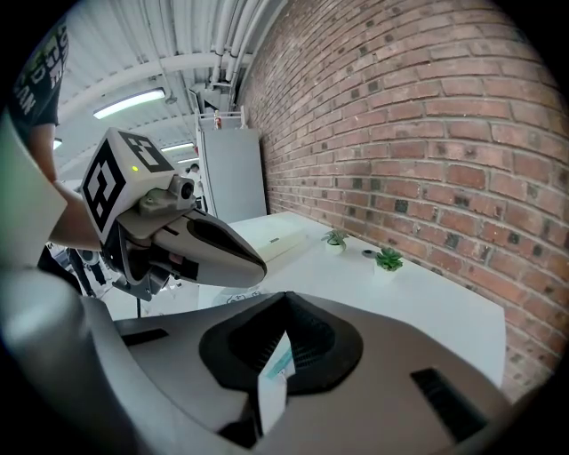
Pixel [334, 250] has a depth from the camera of 0.431 metres.
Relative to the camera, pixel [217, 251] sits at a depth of 0.106 metres.
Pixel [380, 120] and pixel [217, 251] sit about 0.574 metres from each other.
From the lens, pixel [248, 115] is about 1.489 metres away.
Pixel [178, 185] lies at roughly 0.107 metres from the camera.
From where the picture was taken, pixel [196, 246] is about 0.094 metres away.
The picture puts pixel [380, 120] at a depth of 0.323 metres.
